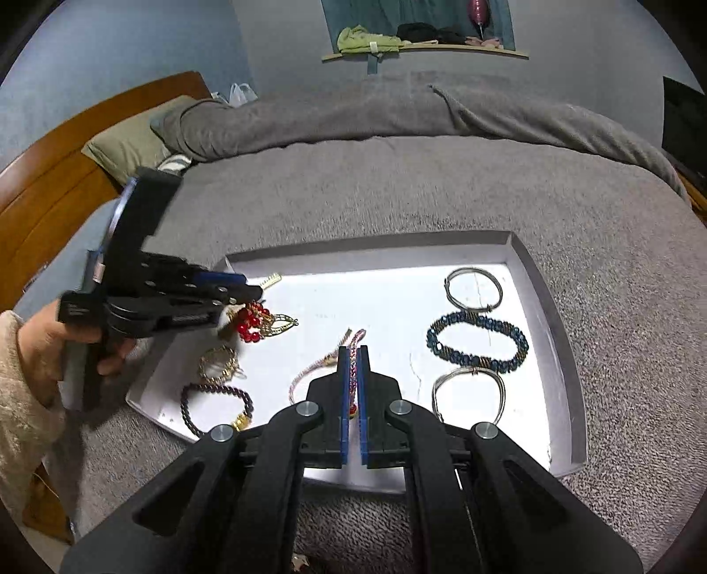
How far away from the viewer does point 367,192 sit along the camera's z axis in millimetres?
380

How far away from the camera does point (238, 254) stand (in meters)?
0.274

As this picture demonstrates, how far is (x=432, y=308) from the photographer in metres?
0.202

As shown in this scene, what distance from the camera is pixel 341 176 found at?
445 millimetres

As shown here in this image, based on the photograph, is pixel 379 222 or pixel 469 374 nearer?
pixel 469 374

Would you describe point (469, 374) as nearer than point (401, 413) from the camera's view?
No

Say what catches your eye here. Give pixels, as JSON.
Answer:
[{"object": "thin wire bangle", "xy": [474, 289]}, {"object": "dark blue beaded bracelet", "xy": [477, 347]}]

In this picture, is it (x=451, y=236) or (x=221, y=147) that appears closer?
(x=451, y=236)

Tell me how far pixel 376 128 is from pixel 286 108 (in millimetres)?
366

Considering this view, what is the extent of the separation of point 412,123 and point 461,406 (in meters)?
0.629

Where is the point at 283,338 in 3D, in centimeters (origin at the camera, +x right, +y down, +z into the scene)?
(-5.4, 4.0, 21.4)

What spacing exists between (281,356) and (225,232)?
0.896 feet

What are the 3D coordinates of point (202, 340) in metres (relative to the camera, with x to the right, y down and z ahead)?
(-0.139, 0.048, 0.228)

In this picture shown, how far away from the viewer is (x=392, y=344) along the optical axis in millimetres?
187

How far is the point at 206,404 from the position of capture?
17.6 centimetres

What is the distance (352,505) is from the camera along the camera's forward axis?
0.111 metres

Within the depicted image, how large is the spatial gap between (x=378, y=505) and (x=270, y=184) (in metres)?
0.529

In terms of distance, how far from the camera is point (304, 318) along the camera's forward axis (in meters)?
0.226
